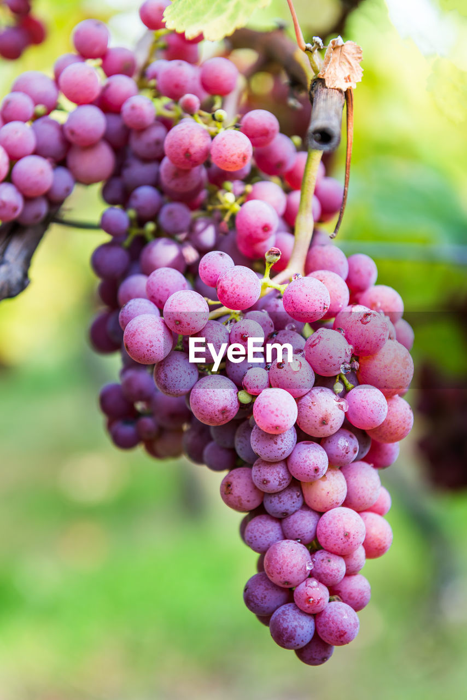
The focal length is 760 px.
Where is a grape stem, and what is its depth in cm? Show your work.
Location: (303, 219)
Edge pixels: (285, 280), (316, 150)
Size in the image = √((316 − 285)² + (280 − 150)²) = 134 px
True size ≈ 3.8 cm
Depth = focal length × true size ÷ size in the image = 760 × 3.8 ÷ 134 = 21.6 cm
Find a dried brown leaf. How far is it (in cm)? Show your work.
Location: (342, 64)
Edge pixels: (338, 89), (346, 41)
Size in the image = √((346 − 338)² + (89 − 41)²) = 49 px
True size ≈ 1.2 cm
Depth = focal length × true size ÷ size in the image = 760 × 1.2 ÷ 49 = 18.6 cm
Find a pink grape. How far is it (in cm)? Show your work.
Location: (387, 369)
Edge pixels: (358, 377), (412, 361)
Size in the image = √((412 − 358)² + (377 − 361)²) = 56 px
True size ≈ 1.5 cm
Depth = focal length × true size ÷ size in the image = 760 × 1.5 ÷ 56 = 20.4 cm
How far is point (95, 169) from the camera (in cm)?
24.9
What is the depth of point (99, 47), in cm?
25.5
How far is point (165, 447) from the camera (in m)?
0.269
